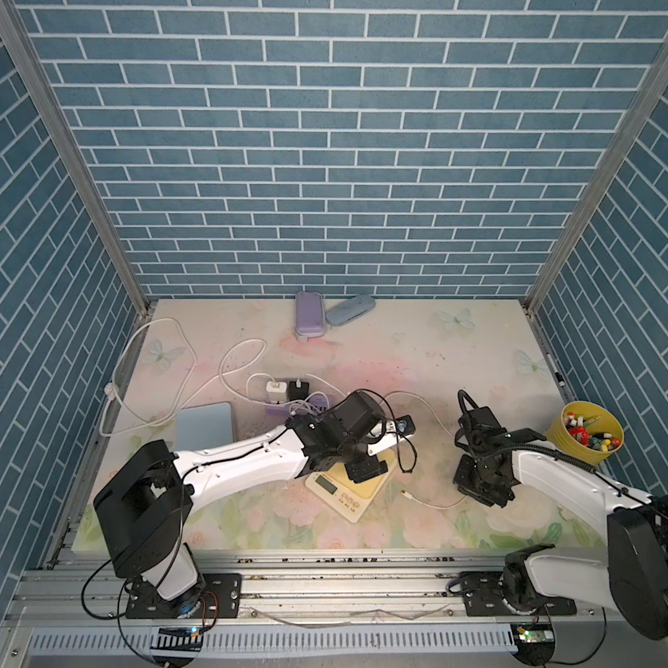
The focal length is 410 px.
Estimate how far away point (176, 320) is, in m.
1.183
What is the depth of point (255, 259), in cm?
114.3
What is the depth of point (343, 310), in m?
1.194
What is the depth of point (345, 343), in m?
1.147
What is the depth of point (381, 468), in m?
0.717
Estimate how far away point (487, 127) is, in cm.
88.3
